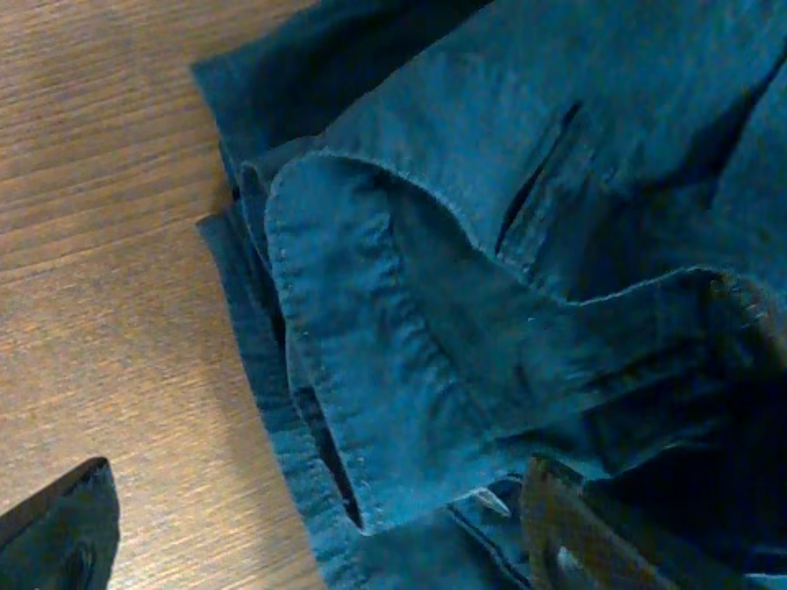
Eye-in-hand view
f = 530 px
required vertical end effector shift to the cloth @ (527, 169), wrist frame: 4 cm up
